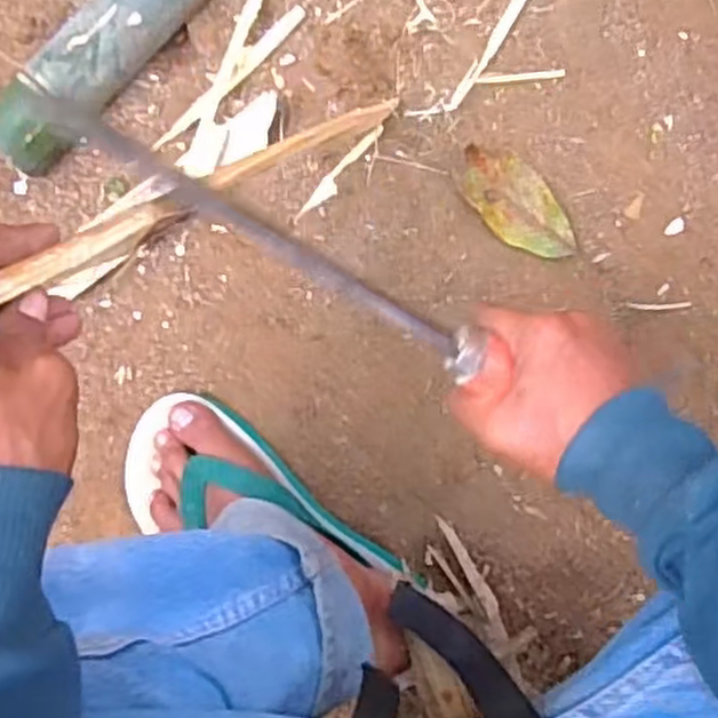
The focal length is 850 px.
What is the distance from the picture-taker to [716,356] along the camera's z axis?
1.993 ft

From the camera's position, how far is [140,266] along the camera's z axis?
0.650 meters

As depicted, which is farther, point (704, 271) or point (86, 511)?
point (86, 511)

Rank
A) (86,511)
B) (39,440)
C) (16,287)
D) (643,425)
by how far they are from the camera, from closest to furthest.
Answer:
(39,440) < (16,287) < (643,425) < (86,511)

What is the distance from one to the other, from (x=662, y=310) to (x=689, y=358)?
41 mm

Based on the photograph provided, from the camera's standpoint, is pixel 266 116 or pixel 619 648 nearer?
pixel 619 648

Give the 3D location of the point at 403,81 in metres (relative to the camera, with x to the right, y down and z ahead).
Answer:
(0.033, -0.207, 0.613)

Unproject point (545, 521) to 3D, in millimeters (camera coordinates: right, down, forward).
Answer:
(137, 117, 621)

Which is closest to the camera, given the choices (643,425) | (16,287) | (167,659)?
(16,287)

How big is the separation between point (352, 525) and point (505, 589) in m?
0.120

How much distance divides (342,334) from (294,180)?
0.398ft

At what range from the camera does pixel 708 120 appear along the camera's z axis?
0.595 m

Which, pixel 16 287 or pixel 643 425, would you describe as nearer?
pixel 16 287

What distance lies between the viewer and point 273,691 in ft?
1.586

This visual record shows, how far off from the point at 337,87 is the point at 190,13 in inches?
4.88

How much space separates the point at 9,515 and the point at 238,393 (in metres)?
0.359

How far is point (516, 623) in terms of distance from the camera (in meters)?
0.625

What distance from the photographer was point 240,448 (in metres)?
0.616

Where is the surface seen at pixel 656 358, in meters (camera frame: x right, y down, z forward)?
(0.220, -0.001, 0.612)

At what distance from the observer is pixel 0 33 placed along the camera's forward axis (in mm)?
648

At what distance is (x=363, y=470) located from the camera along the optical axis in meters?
0.641

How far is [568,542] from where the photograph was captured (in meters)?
0.621

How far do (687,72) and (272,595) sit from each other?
1.512 ft
